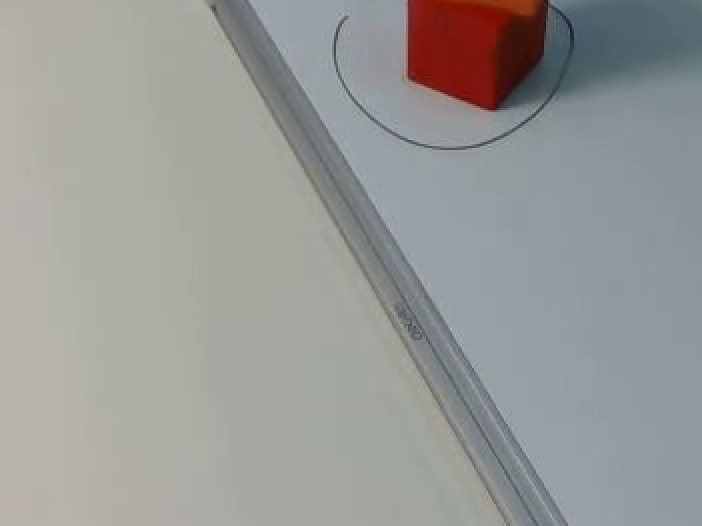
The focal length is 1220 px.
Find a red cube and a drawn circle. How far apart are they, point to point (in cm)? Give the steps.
Red cube: pixel (473, 51), depth ≈ 57.2 cm
Drawn circle: pixel (423, 117), depth ≈ 59.3 cm
Difference across the image ≈ 3.5 cm
Depth difference = 59.3 − 57.2 = 2.1 cm
Straight-line distance = √(difference across the image² + depth difference²) = √(3.5² + 2.1²) = 4.1 cm
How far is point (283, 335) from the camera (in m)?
0.51
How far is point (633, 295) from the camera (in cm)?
51.6
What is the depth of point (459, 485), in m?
0.46
